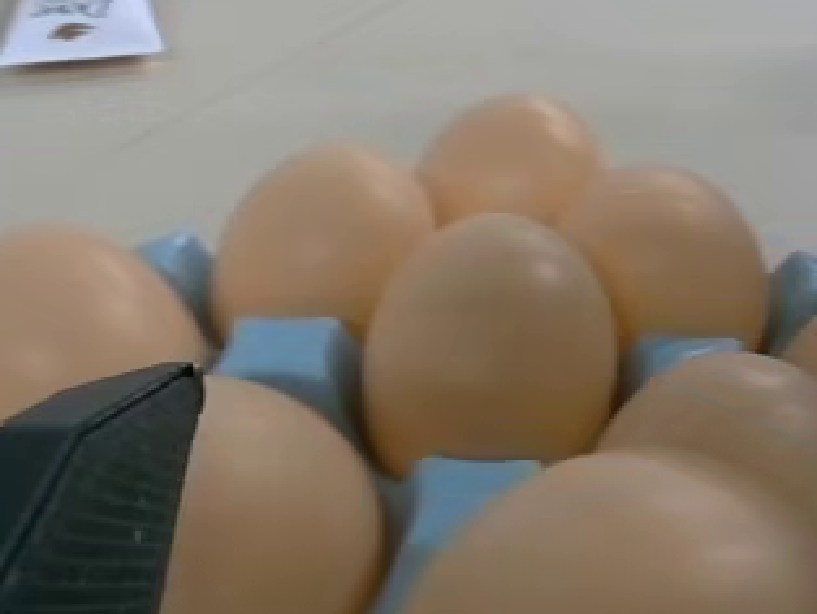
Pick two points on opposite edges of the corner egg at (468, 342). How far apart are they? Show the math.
Real size ≈ 4.0 cm
Edge pixels: (364, 354), (612, 326)
Size in the image = √((612 - 364)² + (354 - 326)²) = 250 px
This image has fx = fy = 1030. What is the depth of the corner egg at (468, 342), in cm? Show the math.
Depth = focal length × real size / size in the image = 1030 × 4.0 / 250 = 16.5 cm
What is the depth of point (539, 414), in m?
0.156
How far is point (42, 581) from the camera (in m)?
0.067
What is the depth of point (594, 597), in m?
0.098
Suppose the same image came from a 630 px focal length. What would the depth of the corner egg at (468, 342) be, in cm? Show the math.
Depth = focal length × real size / size in the image = 630 × 4.0 / 250 = 10.1 cm
